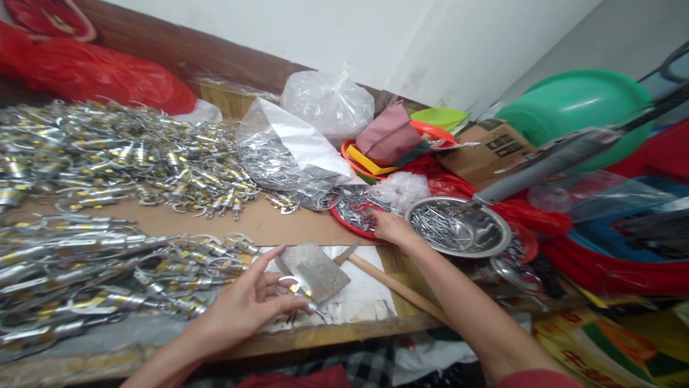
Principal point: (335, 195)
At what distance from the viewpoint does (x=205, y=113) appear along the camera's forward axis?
573 millimetres

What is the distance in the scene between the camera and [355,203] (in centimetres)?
47.6

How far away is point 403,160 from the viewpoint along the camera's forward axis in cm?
45.7

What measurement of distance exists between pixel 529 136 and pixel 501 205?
0.232m

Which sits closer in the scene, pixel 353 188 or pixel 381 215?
pixel 381 215

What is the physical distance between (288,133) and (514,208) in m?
0.657

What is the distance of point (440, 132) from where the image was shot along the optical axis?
1.494 ft

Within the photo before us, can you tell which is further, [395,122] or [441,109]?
[441,109]

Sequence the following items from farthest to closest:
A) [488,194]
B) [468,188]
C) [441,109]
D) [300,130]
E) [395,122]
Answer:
[441,109] → [468,188] → [300,130] → [395,122] → [488,194]

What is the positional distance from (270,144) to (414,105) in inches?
20.85

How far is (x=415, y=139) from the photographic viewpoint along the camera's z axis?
39.4cm

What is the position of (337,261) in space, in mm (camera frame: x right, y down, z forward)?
(4, 163, 318)

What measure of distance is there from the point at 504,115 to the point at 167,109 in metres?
0.913

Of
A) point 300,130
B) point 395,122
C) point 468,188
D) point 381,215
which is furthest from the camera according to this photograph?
point 468,188

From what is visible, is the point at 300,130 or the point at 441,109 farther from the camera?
the point at 441,109

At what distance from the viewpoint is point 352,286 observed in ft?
0.986

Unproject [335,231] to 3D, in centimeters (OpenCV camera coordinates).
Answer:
(0.1, 10.4, 37.9)

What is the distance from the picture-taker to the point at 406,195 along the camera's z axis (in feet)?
1.558

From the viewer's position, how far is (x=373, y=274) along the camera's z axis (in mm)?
320

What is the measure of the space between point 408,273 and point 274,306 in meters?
0.281

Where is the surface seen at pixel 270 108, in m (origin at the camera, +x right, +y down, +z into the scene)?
(-0.146, -0.261, 0.383)

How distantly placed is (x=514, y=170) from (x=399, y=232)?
0.684 ft

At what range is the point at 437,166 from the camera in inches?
21.44
